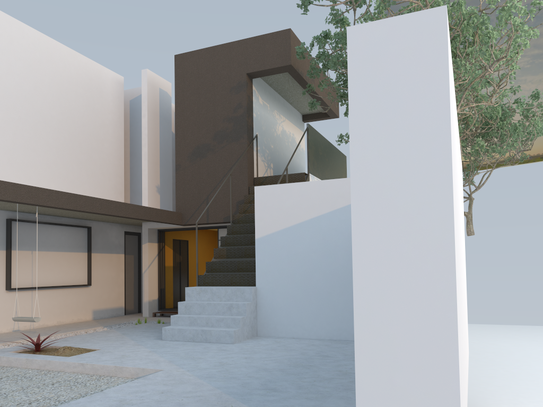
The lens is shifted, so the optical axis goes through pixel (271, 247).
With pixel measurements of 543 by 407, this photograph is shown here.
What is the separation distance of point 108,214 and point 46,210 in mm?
1321

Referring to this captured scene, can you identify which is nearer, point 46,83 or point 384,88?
point 384,88

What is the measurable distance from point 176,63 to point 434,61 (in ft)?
29.9

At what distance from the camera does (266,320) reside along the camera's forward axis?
691 cm

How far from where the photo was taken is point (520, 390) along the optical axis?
6503 mm

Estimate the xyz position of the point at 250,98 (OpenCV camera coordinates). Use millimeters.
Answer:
(-446, -3108, 9733)

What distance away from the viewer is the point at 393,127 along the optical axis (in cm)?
231

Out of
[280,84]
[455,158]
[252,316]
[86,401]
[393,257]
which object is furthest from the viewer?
[280,84]

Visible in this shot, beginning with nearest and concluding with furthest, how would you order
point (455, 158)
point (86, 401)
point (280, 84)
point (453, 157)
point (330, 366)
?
point (453, 157) < point (455, 158) < point (86, 401) < point (330, 366) < point (280, 84)

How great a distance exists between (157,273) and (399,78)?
31.2ft

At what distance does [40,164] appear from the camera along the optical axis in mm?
9129

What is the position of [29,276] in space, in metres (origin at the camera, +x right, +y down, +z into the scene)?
(-4.55, 0.55, 8.80)

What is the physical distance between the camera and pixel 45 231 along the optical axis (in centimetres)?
918

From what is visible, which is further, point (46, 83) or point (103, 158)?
point (103, 158)

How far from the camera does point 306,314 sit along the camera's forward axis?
668 cm

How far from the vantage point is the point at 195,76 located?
10079mm

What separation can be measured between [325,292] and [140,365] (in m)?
2.76

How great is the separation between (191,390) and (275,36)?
7724 mm

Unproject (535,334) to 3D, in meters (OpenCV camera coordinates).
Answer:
(6.61, 2.17, 11.73)

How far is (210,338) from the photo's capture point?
6409 millimetres

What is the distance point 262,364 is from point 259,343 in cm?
136

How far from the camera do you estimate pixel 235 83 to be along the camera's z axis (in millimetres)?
9686

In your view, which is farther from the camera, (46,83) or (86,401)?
(46,83)
